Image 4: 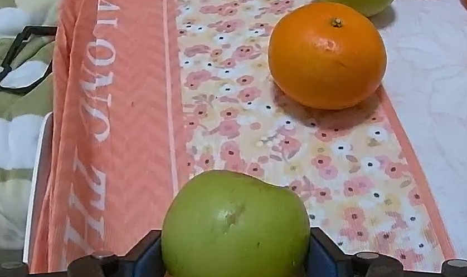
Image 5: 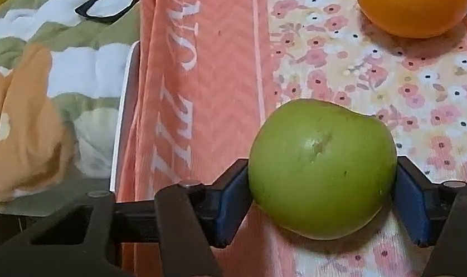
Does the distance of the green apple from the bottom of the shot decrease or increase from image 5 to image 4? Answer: decrease
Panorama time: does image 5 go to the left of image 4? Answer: yes
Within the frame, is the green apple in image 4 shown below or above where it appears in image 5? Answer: below
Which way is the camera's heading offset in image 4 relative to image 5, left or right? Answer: right
